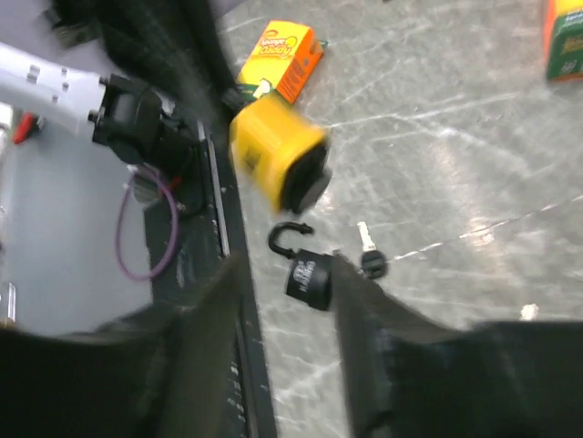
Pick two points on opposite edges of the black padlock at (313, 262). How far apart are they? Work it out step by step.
Real size ~ 4.7 cm
Endpoints: (289, 271), (331, 256)
Apparent size = sqrt((331 - 289)**2 + (271 - 256)**2) = 45 px
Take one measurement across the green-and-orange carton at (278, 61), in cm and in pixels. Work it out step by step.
Real size ~ 8.2 cm
Endpoints: (255, 47), (307, 79)
Apparent size = sqrt((307 - 255)**2 + (79 - 47)**2) = 61 px
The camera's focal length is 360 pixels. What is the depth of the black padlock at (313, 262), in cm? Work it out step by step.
Distance = focal length * real size / apparent size = 360 * 4.7 / 45 = 37.6 cm
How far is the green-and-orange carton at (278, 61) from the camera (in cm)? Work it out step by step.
Distance = focal length * real size / apparent size = 360 * 8.2 / 61 = 48.4 cm
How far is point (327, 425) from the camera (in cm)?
34.4
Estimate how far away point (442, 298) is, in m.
0.334
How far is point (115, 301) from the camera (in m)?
0.518
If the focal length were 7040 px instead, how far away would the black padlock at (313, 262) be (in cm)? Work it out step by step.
Distance = focal length * real size / apparent size = 7040 * 4.7 / 45 = 735.3 cm
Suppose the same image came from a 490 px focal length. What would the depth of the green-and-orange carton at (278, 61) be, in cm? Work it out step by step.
Distance = focal length * real size / apparent size = 490 * 8.2 / 61 = 65.9 cm
